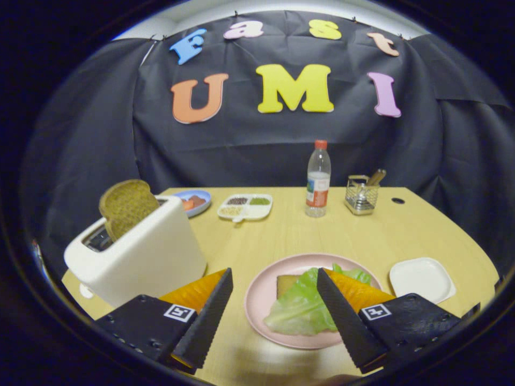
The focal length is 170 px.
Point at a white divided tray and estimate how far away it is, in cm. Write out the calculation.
Position in the image: (240, 210)
Endpoints: (218, 208), (271, 208)
Size in the image = 271 - 218 = 53 px
True size ≈ 16.2 cm
Distance from the camera = focal length * true size / size in the image = 170 * 16.2 / 53 = 52.0 cm
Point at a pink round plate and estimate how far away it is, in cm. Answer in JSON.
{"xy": [293, 266], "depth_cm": 28.8}
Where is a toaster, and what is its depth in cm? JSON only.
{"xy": [152, 261], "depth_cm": 14.3}
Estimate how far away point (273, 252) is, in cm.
34.7
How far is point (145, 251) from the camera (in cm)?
13.5
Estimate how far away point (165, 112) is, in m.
0.637
